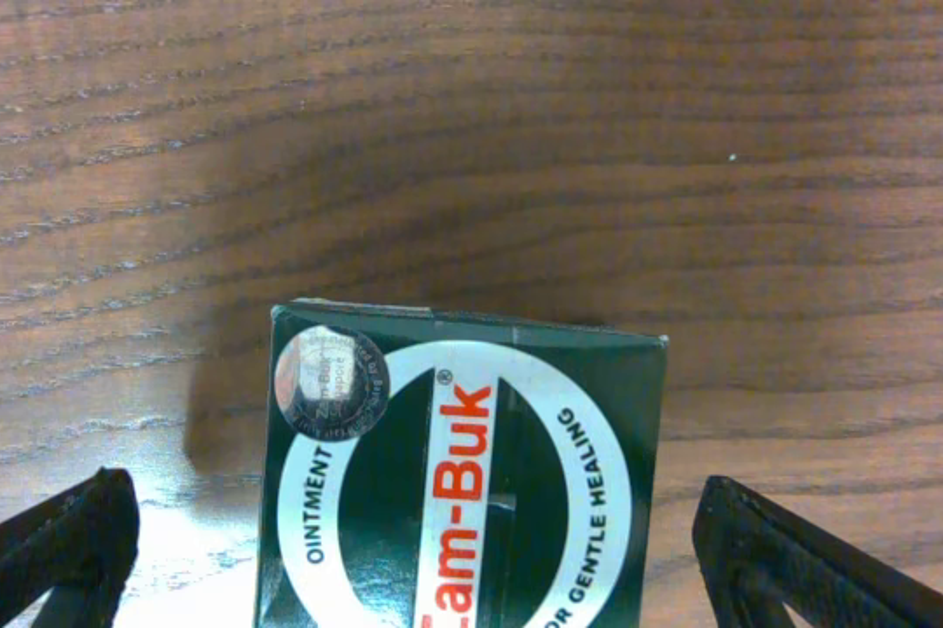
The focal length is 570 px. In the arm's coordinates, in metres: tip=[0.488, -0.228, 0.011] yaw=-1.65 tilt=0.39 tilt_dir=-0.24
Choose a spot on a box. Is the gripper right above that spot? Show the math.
Box: pixel (463, 424)
Going straight down, the gripper lands at: (412, 519)
Gap right in the picture ≈ 0.007 m
Gap up in the picture ≈ 0.019 m
Picture right, in the arm's axes = (cos(yaw), sin(yaw)) = (cos(-1.65), sin(-1.65)) = (-0.079, -0.997)
Picture up, in the arm's axes = (-sin(yaw), cos(yaw)) = (0.997, -0.079)
Move = gap right * picture right + gap up * picture up = 0.007 * (-0.079, -0.997) + 0.019 * (0.997, -0.079) = (0.018, -0.008) m
Target = tip + move = (0.488, -0.228) + (0.018, -0.008) = (0.506, -0.236) m
Distance to move = sqrt(0.018^2 + (-0.008)^2) = 0.01970 m
Lined up (within 0.02 m)? 0.01970 < 0.02, so yes
